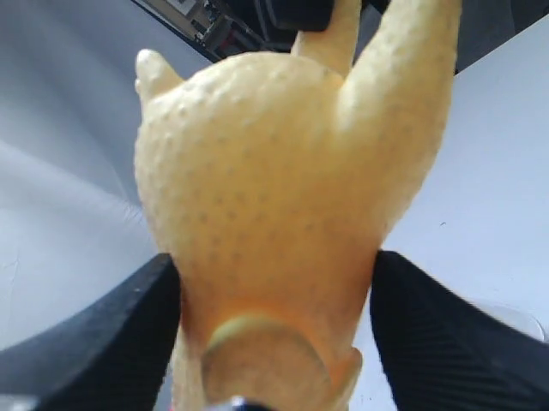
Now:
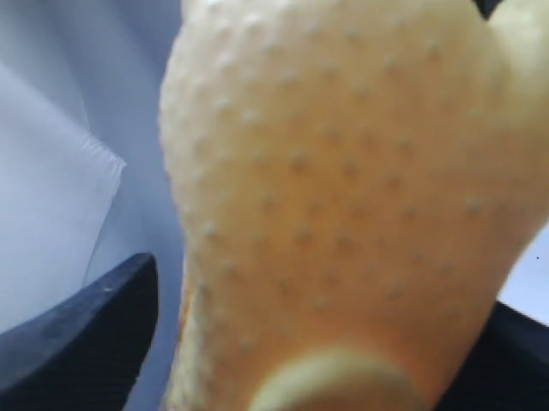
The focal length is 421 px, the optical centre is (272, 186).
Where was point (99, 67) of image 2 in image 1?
[117, 142]
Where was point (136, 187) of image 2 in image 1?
hidden
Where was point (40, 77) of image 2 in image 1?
[67, 166]
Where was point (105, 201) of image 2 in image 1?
hidden
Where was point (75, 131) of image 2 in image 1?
[108, 207]
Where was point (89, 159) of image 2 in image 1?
[127, 229]
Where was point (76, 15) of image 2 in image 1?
[87, 102]
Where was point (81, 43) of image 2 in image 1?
[97, 125]
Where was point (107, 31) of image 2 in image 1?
[118, 108]
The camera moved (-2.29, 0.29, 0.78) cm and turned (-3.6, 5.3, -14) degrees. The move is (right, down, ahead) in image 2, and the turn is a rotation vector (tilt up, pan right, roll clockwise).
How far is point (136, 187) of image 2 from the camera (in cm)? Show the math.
Same point in image 1: hidden, so can't triangulate
Estimated depth: about 78.3 cm
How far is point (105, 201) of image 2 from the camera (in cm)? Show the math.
Same point in image 1: hidden, so can't triangulate
Estimated depth: about 73.6 cm
